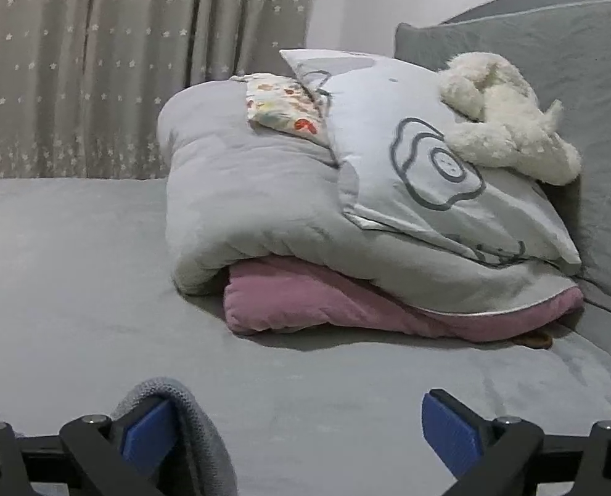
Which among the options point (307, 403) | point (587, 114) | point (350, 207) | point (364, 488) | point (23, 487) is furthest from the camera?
point (587, 114)

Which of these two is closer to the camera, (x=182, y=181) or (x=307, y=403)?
(x=307, y=403)

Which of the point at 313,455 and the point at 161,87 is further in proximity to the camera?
the point at 161,87

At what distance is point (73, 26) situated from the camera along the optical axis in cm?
193.3

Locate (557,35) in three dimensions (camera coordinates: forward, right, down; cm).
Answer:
(70.5, 46.4, -40.8)

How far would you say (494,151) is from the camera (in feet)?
1.725

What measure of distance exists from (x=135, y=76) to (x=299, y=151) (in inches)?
75.37

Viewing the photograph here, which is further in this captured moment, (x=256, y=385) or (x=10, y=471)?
(x=256, y=385)

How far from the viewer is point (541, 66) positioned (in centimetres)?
74.9

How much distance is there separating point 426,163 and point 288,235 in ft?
0.585

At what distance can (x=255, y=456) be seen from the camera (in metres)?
0.308

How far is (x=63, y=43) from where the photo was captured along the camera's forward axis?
1944mm

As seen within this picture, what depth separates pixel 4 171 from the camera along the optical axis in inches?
80.10

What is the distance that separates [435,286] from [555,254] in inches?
7.97

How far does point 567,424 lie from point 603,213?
34.6 cm

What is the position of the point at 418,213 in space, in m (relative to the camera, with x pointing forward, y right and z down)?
(0.478, 0.119, -0.038)

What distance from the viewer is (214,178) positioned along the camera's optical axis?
0.519 m

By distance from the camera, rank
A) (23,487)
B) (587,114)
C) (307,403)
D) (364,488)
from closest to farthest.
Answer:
(23,487)
(364,488)
(307,403)
(587,114)

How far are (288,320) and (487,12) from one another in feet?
3.333

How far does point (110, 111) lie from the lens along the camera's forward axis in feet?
6.952

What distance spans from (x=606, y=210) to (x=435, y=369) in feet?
1.187

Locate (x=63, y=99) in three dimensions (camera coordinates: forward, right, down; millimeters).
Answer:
(2018, -1212, -773)

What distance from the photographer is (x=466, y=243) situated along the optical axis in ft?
1.631
